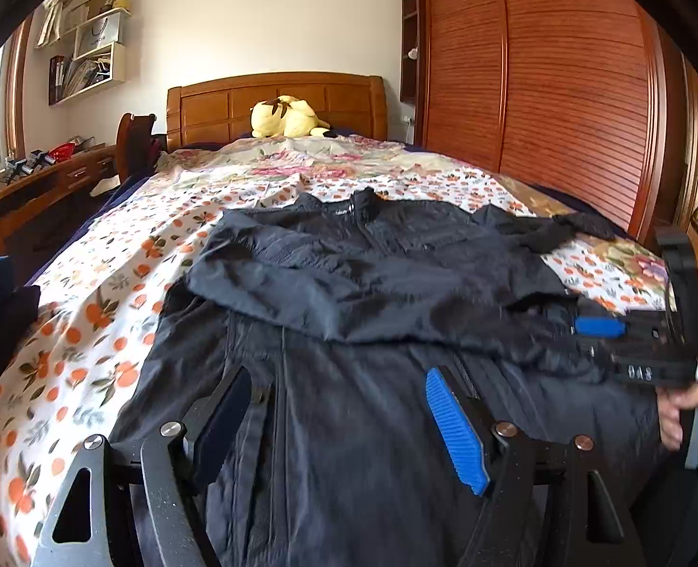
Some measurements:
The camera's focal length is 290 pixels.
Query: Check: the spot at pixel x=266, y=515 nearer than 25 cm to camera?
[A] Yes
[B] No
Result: A
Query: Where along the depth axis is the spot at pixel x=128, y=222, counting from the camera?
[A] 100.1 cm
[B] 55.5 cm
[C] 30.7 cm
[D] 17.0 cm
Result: B
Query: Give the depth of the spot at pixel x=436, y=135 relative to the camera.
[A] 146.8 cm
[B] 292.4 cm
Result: A
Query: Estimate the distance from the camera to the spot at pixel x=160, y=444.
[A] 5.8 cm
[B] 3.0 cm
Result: A
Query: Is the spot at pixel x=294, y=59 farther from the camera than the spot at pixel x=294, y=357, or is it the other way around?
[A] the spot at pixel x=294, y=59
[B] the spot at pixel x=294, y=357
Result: A
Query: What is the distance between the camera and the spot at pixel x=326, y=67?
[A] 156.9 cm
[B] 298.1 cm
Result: A
